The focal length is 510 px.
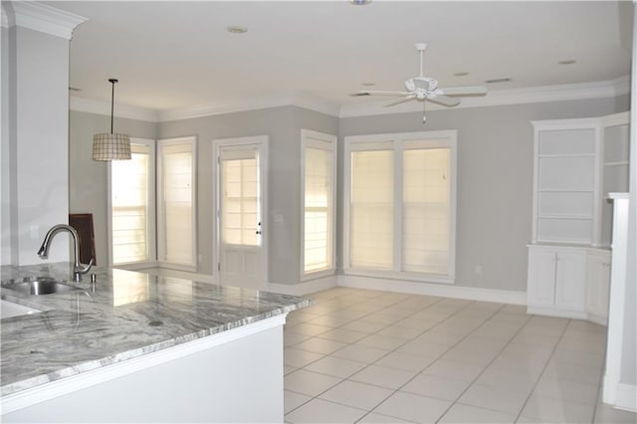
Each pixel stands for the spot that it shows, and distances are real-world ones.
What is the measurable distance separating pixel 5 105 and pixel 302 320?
11.7 feet

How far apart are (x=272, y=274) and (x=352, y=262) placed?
4.46ft

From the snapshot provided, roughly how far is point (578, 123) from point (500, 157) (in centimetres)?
102

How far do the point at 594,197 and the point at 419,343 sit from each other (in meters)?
2.88

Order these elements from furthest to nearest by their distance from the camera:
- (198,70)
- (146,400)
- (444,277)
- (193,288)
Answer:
(444,277) → (198,70) → (193,288) → (146,400)

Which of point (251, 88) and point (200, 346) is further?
point (251, 88)

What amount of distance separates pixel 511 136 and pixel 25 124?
5451mm

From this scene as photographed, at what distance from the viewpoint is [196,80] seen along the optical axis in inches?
237

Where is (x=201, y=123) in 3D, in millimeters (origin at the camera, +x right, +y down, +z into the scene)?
(-1801, -1356, 7875)

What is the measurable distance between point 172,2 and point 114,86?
3127mm

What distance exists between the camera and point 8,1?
3.51 m

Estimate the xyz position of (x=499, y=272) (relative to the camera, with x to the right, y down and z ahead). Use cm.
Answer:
(237, 79, 672)

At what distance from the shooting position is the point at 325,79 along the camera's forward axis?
595cm

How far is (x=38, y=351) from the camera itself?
1702 mm

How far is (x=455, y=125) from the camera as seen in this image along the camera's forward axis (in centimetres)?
694

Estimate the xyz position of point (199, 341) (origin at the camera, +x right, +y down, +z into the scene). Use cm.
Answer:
(-47, 51, 202)

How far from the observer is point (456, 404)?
11.4 ft

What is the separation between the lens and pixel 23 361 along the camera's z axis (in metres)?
1.60

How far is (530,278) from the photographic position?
6.09 metres

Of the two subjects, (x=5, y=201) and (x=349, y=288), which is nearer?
(x=5, y=201)

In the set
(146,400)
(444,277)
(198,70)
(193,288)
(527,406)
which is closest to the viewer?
(146,400)

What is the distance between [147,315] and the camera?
87.0 inches

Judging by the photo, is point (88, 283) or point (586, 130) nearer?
point (88, 283)
